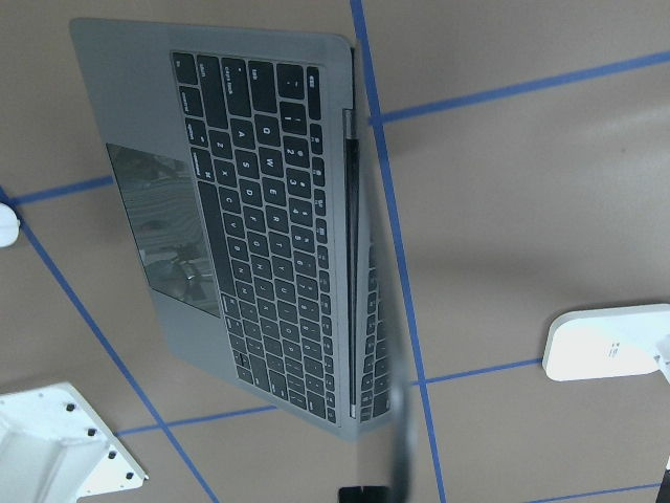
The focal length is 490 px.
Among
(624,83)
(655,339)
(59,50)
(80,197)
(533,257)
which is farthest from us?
(655,339)

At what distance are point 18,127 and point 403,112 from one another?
0.38 metres

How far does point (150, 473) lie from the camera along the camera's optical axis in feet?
2.66

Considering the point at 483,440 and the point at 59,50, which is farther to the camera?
the point at 483,440

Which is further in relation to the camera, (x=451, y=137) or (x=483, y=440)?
(x=483, y=440)

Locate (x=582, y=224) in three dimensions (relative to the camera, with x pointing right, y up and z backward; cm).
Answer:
(28.4, 3.3, -55.6)

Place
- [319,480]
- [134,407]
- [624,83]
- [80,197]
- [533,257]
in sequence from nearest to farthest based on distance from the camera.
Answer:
[624,83]
[80,197]
[533,257]
[134,407]
[319,480]

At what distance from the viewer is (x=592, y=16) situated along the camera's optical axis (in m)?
0.43

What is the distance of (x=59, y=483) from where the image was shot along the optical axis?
68.7 centimetres

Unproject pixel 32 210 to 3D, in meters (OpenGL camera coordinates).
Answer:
(-0.328, 0.047, -0.526)

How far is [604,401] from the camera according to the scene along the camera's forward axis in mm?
738

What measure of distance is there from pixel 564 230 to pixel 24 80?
1.902ft

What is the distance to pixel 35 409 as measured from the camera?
0.69 m

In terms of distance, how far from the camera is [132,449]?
0.77m

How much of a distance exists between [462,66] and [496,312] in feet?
1.05

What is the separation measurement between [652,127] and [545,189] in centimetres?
11.6

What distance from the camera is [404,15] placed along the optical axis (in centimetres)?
42.8

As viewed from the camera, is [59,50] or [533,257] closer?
[59,50]

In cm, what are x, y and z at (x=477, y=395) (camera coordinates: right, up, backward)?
(21.3, -21.1, -72.3)

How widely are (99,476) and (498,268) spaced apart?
71.0 cm

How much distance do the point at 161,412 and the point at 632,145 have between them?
2.304ft

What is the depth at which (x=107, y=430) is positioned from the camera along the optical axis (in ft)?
2.40

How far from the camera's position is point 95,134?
1.576ft
